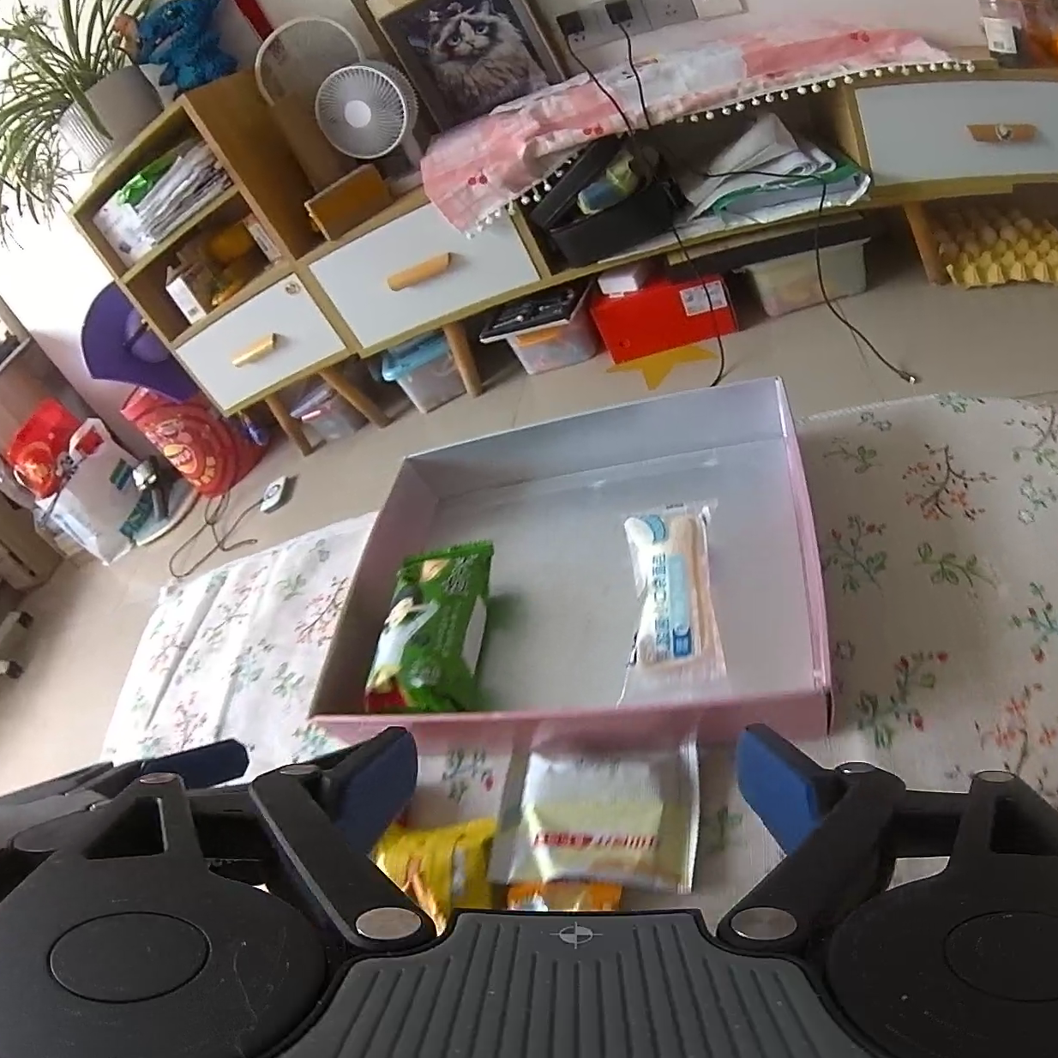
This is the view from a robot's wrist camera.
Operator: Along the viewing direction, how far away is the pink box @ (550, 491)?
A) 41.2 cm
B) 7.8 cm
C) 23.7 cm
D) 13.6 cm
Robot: A
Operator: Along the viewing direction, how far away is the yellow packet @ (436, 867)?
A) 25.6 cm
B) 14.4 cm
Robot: A
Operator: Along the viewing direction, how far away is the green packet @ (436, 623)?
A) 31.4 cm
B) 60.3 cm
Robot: A
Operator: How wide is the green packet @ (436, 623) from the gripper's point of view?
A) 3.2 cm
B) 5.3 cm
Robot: B
